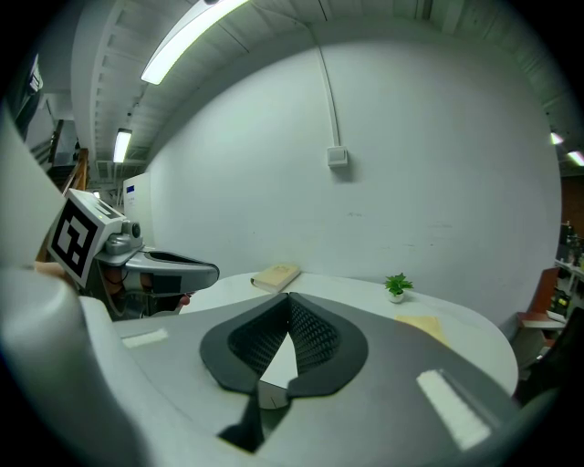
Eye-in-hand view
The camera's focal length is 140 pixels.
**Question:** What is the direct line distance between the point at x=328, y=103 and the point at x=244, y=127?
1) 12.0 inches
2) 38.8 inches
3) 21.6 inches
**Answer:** 3

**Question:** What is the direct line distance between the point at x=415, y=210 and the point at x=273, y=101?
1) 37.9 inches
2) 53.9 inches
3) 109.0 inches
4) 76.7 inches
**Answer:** 1

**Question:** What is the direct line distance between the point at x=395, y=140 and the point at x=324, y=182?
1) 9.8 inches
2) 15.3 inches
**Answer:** 2

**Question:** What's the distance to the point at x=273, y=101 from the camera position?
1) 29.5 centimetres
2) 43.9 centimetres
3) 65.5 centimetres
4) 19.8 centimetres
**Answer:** 3

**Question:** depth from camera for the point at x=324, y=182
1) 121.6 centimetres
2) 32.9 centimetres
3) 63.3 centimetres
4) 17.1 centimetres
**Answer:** 3

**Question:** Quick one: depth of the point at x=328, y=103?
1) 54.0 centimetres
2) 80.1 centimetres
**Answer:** 1

